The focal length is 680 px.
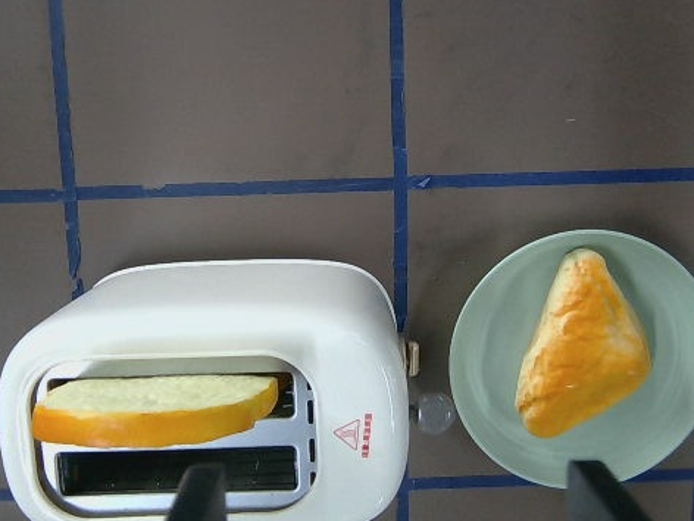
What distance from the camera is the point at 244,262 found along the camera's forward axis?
50.9cm

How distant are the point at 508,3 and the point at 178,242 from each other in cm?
29.8

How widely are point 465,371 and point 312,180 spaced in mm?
185

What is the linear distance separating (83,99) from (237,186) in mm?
128

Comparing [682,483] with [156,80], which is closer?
[156,80]

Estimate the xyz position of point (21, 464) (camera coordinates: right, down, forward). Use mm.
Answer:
(-174, 109, 367)

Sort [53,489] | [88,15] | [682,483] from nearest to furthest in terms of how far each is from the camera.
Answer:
[53,489] → [88,15] → [682,483]

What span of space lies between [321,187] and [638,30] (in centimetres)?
25.8

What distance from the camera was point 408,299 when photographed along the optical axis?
523mm

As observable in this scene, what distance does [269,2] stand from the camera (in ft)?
1.576

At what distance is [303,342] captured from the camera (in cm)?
36.0

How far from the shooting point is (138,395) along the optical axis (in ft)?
1.034

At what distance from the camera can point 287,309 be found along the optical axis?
37.5 cm

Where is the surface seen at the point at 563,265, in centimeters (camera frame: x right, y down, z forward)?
(16.0, 0.4, 50.1)

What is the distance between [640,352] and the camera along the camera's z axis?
0.483 metres

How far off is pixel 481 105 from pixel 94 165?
28.9 cm

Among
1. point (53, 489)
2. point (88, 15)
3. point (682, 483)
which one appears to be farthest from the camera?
point (682, 483)

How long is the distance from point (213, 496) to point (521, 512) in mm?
478

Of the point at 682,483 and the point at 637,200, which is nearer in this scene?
the point at 637,200

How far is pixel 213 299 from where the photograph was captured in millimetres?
401

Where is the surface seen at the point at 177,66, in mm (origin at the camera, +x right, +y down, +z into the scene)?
(-123, -140, 489)

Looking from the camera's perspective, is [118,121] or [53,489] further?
[118,121]

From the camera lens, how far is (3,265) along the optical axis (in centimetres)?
51.5
